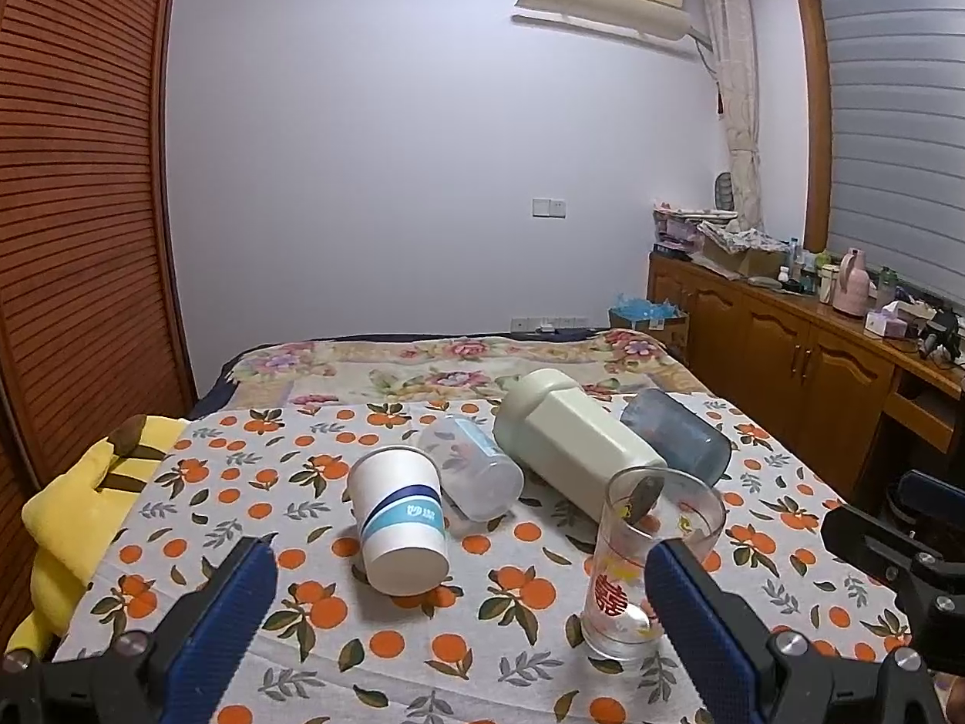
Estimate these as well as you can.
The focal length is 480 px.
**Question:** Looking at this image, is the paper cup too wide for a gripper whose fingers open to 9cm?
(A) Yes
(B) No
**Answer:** B

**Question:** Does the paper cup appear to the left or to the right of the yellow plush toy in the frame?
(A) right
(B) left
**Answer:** A

